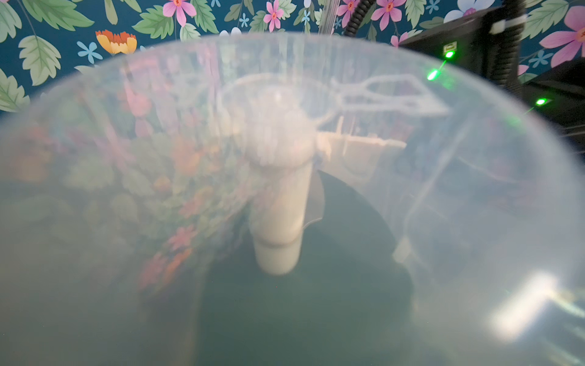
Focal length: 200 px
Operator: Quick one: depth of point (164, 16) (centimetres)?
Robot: approximately 40.8 centimetres
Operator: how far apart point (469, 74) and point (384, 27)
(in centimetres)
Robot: approximately 57.2 centimetres
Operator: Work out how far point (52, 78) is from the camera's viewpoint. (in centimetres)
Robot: approximately 34.5 centimetres
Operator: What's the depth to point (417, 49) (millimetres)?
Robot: approximately 167 millimetres
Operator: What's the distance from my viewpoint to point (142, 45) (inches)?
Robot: approximately 16.0 inches
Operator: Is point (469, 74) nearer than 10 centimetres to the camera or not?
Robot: no
